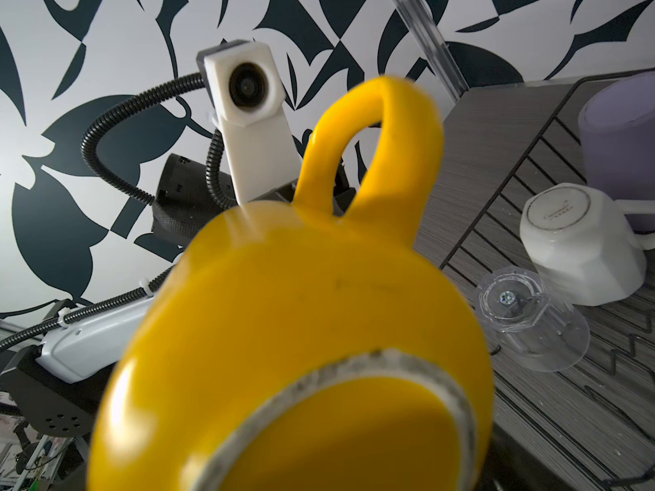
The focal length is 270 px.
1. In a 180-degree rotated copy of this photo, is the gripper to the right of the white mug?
yes
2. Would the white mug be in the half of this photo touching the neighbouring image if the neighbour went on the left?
no
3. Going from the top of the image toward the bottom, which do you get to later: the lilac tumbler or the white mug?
the white mug
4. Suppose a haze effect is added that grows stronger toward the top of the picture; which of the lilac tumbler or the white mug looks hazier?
the lilac tumbler
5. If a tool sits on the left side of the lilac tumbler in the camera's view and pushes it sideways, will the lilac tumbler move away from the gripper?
yes
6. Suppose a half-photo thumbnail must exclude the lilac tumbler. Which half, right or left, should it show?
left
